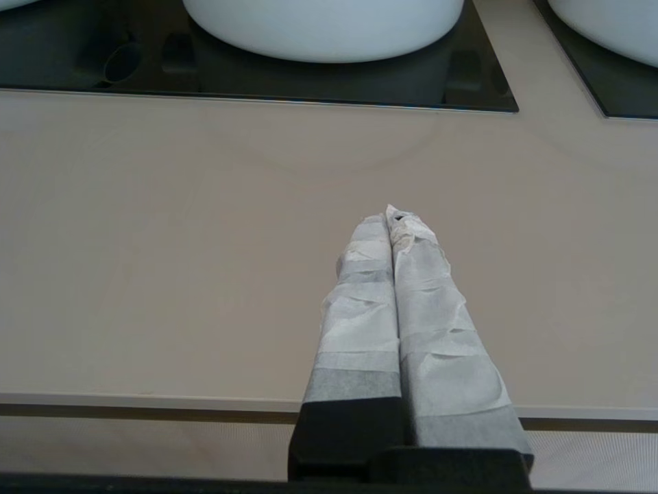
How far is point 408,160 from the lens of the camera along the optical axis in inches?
13.70

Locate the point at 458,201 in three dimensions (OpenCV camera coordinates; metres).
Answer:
(0.095, -0.033, 0.320)

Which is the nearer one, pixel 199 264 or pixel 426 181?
pixel 199 264

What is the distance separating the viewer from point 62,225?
0.305 metres

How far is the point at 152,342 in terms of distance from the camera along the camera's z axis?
0.251 m

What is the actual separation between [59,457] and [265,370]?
0.116m

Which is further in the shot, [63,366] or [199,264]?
[199,264]

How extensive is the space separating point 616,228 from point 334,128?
230 millimetres

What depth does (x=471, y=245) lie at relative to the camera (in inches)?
11.55

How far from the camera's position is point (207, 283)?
276 mm

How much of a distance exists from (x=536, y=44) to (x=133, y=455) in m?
0.522

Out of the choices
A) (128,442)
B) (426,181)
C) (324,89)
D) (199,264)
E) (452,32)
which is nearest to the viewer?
(128,442)

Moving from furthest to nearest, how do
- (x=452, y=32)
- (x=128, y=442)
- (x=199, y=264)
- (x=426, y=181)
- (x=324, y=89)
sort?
1. (x=452, y=32)
2. (x=324, y=89)
3. (x=426, y=181)
4. (x=199, y=264)
5. (x=128, y=442)

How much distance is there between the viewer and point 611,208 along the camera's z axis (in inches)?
12.44

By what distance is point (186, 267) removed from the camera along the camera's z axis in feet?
0.929

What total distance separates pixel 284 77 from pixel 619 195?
1.002 ft

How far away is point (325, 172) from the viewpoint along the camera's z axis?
13.31 inches

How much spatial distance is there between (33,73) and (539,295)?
1.539 ft

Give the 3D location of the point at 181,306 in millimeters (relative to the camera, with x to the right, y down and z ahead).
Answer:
(-87, 35, 265)

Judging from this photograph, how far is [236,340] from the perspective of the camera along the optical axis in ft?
0.823

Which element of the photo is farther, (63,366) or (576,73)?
(576,73)

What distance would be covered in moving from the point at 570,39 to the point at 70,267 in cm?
52.9

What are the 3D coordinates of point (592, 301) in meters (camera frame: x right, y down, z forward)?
(0.165, 0.034, 0.265)
